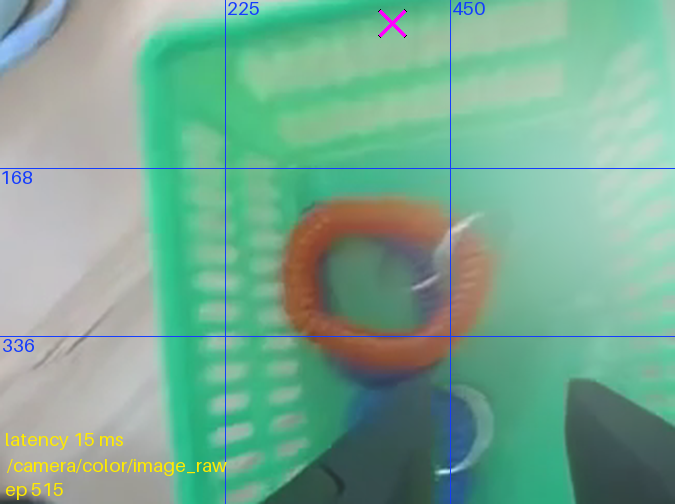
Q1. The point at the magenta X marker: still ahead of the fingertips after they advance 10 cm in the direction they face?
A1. No.

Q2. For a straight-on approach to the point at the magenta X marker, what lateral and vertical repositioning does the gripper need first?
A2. 2.0 cm to the left and 6.2 cm up.

